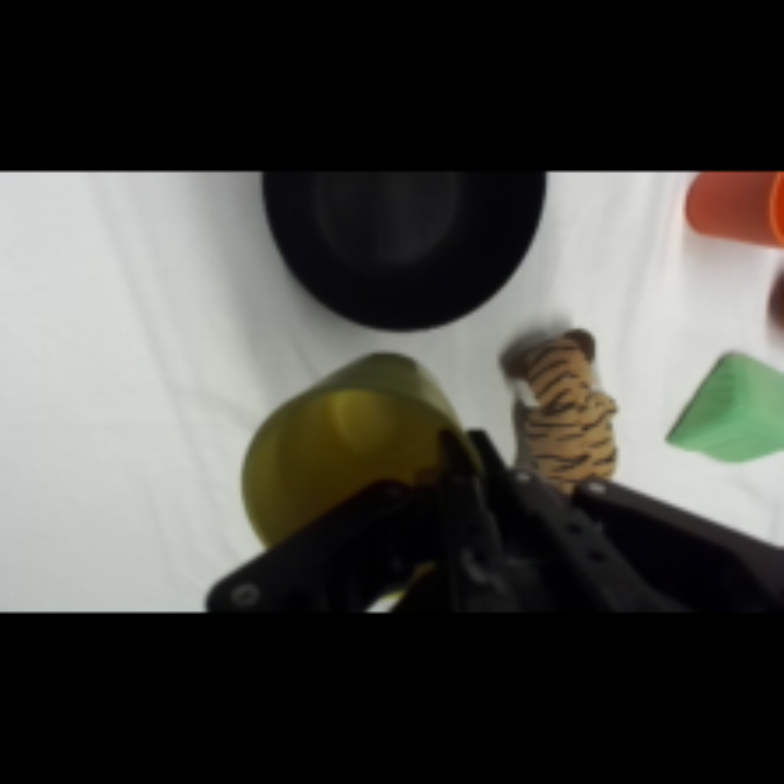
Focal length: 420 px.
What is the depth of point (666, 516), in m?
0.100
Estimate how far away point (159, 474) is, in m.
0.368
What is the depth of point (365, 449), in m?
0.207
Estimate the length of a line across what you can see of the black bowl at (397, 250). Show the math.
Actual span: about 15.8 cm
Edge pixels: (285, 252), (523, 252)
Span in pixels = 523 - 285 = 238 px
